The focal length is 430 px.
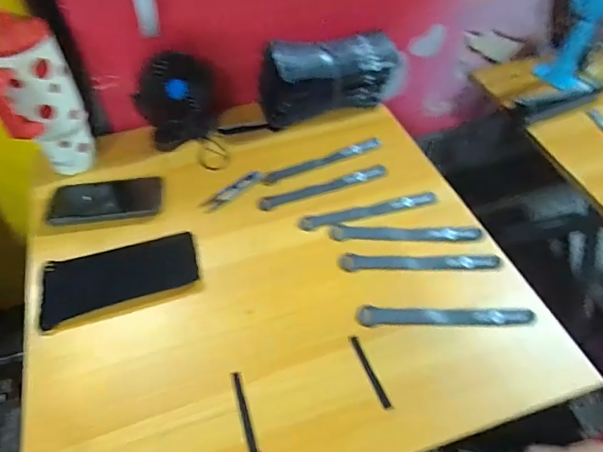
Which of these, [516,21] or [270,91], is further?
[516,21]

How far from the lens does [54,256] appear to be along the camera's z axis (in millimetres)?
553

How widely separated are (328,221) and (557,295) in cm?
99.8

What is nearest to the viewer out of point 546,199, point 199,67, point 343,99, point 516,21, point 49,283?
point 49,283

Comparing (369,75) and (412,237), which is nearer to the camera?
(412,237)

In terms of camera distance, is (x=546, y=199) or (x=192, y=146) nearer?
(x=192, y=146)

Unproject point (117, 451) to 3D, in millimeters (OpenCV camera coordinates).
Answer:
(-185, 228, 423)

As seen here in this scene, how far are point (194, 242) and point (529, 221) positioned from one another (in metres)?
1.122

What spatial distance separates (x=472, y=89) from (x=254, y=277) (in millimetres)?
662

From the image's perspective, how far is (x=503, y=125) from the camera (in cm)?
130.2

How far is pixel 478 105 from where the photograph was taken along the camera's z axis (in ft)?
3.128

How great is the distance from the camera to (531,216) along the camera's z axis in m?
1.331

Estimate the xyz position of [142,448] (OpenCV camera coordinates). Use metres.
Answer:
(-0.164, 0.229, 0.435)

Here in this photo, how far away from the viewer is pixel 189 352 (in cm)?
51.0

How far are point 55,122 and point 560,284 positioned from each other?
1.319m

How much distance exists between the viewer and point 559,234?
1.265 meters

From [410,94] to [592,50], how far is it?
318 millimetres

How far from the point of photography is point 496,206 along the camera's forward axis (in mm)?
1416

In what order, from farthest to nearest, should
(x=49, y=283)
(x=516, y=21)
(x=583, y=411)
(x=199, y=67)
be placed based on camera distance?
(x=583, y=411), (x=516, y=21), (x=199, y=67), (x=49, y=283)

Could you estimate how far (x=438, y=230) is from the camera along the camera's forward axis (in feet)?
1.994

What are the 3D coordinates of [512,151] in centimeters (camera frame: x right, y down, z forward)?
(61.2, -21.7, 131.6)

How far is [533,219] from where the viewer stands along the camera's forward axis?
4.358 ft

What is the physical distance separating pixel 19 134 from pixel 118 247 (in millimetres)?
202
